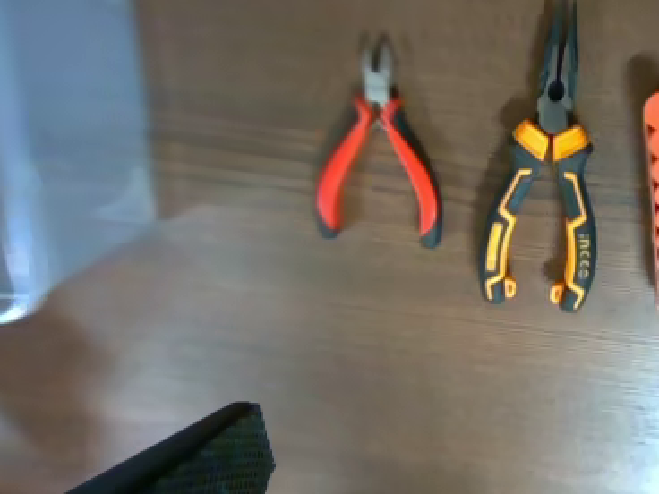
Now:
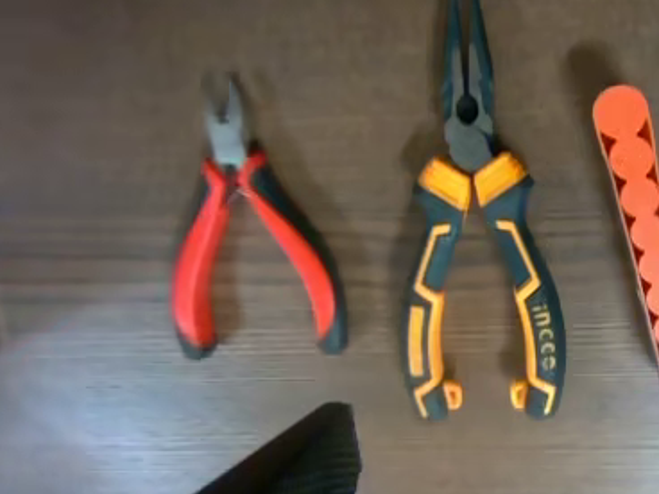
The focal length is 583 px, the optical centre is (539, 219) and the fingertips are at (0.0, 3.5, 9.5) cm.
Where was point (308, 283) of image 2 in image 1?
[420, 196]
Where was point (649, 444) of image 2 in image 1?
[639, 340]
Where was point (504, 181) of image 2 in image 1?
[574, 146]
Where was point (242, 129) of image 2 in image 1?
[389, 79]
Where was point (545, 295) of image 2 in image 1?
[588, 227]
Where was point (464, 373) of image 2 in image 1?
[518, 273]
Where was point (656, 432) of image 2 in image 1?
[645, 333]
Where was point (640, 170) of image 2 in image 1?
out of view
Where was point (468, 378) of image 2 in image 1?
[520, 277]
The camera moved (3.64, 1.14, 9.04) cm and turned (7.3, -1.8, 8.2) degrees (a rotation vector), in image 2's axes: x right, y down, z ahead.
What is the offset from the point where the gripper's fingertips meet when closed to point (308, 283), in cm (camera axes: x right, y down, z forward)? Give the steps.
Match in image 1: (420, 196)
Lens distortion: small
Corrected for the turn = (420, 196) rotated by (-7.3, 1.8, -8.2) degrees = (442, 286)
Shift in x = 442 - 308 = 134 px
Pixels from centre = 442 - 539 = -97 px
Depth = (focal length × move right - pixels from centre × move ahead) / shift = (583 × 3.64 - (-97) × 9.04) / 134 = (2122.12 - (-876.88)) / 134 = 2999 / 134 = 22.4 cm
Right of the camera = (x - centre x) × depth / focal length = (308 - 539) × 22.4 / 583 = -8.9 cm
Down from the camera = (y - centre y) × depth / focal length = (283 - 219) × 22.4 / 583 = 2.5 cm
From the fingertips = (right, down, depth) - fingertips = (-8.9, 2.5, 22.4) - (0.0, 3.5, 9.5) = (-8.9, -1.0, 12.9) cm
Between the fingers? no
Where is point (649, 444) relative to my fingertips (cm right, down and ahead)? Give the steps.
Match in image 1: (639, 340)
Lens distortion: small
Corrected for the turn = (639, 340) rotated by (-7.3, 1.8, -8.2) degrees = (684, 403)
Shift in y = 403 - 444 = -41 px
Pixels from centre = 403 - 219 = 184 px
Depth = (focal length × move down - pixels from centre × move ahead) / shift = (583 × 1.14 - 184 × 9.04) / (-41) = (664.62 - 1663.36) / (-41) = -998.74 / (-41) = 24.4 cm
Right of the camera = (x - centre x) × depth / focal length = (649 - 539) × 24.4 / 583 = 4.6 cm
Down from the camera = (y - centre y) × depth / focal length = (444 - 219) × 24.4 / 583 = 9.4 cm
From the fingertips = (right, down, depth) - fingertips = (4.6, 9.4, 24.4) - (0.0, 3.5, 9.5) = (4.6, 5.9, 14.9) cm
Between the fingers? no
